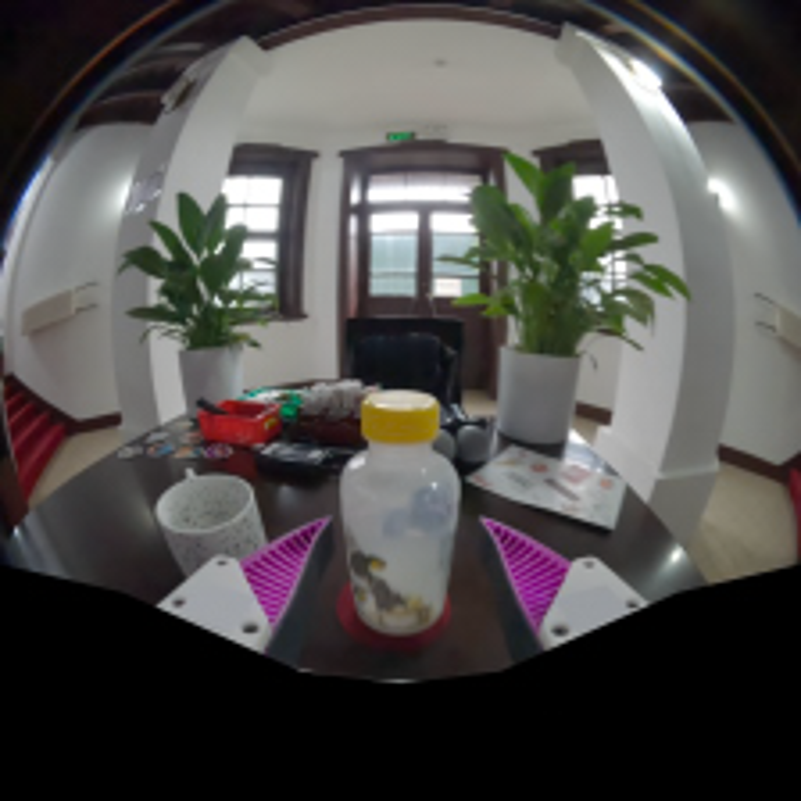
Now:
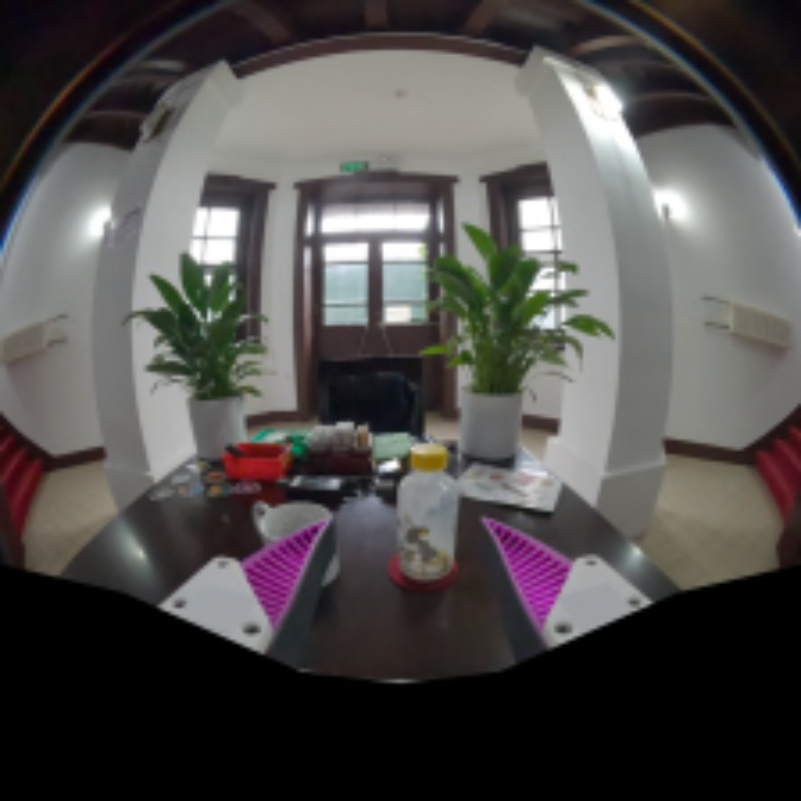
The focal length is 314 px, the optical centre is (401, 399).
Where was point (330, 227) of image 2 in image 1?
[378, 196]
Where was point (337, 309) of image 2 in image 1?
[385, 279]
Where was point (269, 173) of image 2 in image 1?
[312, 142]
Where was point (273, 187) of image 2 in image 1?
[316, 156]
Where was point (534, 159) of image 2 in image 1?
[587, 135]
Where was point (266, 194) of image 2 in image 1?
[309, 163]
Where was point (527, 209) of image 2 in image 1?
[583, 185]
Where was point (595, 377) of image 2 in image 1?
[656, 360]
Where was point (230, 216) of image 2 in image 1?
[272, 184]
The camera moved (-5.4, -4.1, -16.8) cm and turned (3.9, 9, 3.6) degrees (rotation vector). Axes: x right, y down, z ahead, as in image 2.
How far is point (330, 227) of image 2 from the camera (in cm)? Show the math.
In image 1: (378, 196)
Lens distortion: too large to triangulate
Estimated depth: about 343.7 cm
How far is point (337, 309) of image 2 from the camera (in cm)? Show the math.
In image 1: (385, 279)
Lens distortion: small
Without the rotation = (385, 279) rotated by (-3.9, -9, -3.6) degrees = (329, 303)
Disparity in x = 329 - 337 = -8 px, too small to triangulate
Estimated depth: about 369.3 cm
